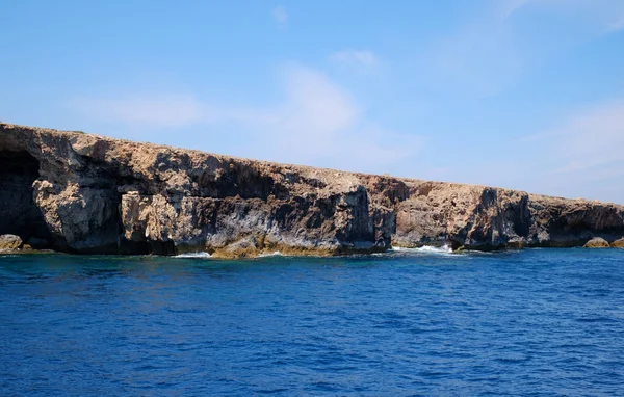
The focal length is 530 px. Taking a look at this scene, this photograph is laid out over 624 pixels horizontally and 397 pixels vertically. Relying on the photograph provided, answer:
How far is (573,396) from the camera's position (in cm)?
1420

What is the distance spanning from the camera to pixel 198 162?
4434cm

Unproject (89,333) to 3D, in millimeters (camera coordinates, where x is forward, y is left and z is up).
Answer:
(19422, 8064, -4891)

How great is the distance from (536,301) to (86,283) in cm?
2463

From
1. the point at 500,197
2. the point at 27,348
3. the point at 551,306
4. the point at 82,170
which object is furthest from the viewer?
the point at 500,197

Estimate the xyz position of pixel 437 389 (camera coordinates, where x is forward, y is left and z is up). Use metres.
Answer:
(14.60, -3.42, -5.21)

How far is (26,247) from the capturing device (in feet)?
153

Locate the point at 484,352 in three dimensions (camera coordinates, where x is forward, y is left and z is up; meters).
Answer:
(18.25, -5.87, -5.27)

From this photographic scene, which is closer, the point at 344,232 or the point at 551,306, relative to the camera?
the point at 551,306

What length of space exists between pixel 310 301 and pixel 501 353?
10.8 metres

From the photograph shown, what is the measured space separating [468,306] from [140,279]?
18845 mm

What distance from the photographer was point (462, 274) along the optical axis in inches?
1563

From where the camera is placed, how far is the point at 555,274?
4150 cm

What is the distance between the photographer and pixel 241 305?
83.9 feet

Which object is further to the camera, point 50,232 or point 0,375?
point 50,232

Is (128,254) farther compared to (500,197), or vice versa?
(500,197)

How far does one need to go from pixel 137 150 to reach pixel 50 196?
786cm

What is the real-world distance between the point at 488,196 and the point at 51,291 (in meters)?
49.5

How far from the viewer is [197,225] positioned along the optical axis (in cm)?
4453

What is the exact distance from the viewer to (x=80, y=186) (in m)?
43.5

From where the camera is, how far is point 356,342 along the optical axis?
63.3ft

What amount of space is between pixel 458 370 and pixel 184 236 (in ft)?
104

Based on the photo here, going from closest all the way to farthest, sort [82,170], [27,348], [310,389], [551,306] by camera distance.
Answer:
1. [310,389]
2. [27,348]
3. [551,306]
4. [82,170]
